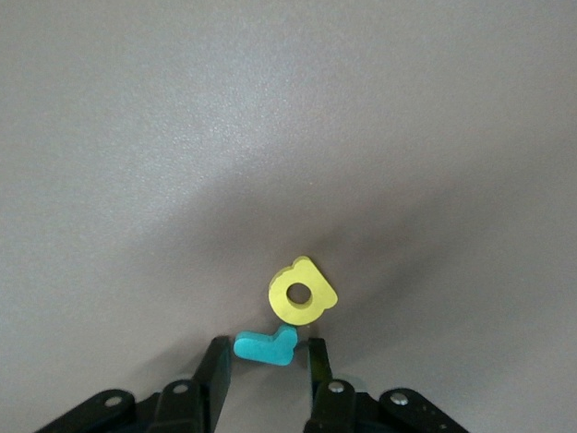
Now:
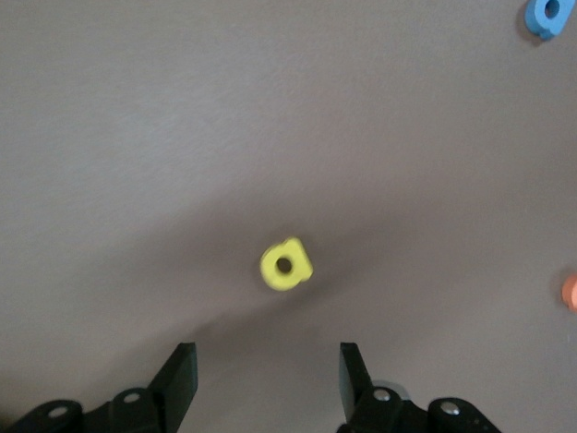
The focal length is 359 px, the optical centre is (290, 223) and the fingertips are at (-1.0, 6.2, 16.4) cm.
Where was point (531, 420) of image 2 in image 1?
out of view
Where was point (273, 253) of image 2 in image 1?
[281, 281]
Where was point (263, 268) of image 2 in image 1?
[272, 300]
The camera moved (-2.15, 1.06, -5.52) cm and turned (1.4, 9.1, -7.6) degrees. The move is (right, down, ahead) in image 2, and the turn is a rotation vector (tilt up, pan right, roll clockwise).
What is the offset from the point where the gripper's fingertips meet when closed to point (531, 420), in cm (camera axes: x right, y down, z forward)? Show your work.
In image 1: out of view, so can't triangulate
Depth ≈ 25.2 cm
Right of the camera ≈ 17.1 cm
Down from the camera ≈ 14.0 cm
Offset = (right, down, depth) - fingertips = (17.1, 14.0, 25.2) - (-1.0, 6.2, 16.4) = (18.1, 7.8, 8.8) cm
If I closed now, would that point be between the fingertips? no
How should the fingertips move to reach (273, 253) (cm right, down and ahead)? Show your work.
In image 1: (281, 281)
Lens distortion: small
Corrected for the turn = (281, 281) rotated by (-1.4, -9.1, 7.6) degrees = (215, 286)
Shift in x = 215 - 273 = -58 px
Pixels from centre = 215 - 290 = -75 px
Depth = (focal length × move right - pixels from centre × move ahead) / shift = (359 × (-2.15) - (-75) × (-5.52)) / (-58) = (-771.85 - 414) / (-58) = -1185.85 / (-58) = 20.4 cm
Right of the camera = (x - centre x) × depth / focal length = (273 - 290) × 20.4 / 359 = -1.0 cm
Down from the camera = (y - centre y) × depth / focal length = (253 - 223) × 20.4 / 359 = 1.7 cm
Offset = (right, down, depth) - fingertips = (-1.0, 1.7, 20.4) - (-1.0, 6.2, 16.4) = (0.0, -4.5, 4.0) cm
If I closed now, would that point be between the fingertips? no
